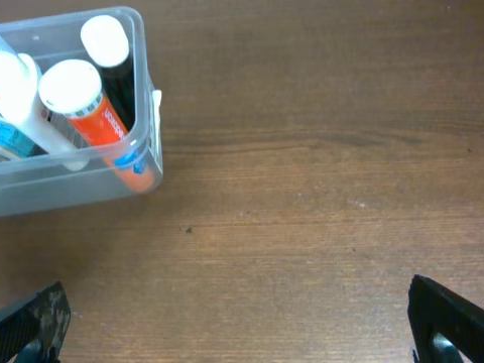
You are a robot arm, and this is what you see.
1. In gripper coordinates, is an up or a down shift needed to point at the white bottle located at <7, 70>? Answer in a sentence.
For pointing at the white bottle located at <7, 70>, the required vertical shift in the gripper frame is up.
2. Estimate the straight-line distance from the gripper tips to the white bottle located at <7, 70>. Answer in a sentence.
The straight-line distance between the gripper tips and the white bottle located at <7, 70> is 22.0 cm.
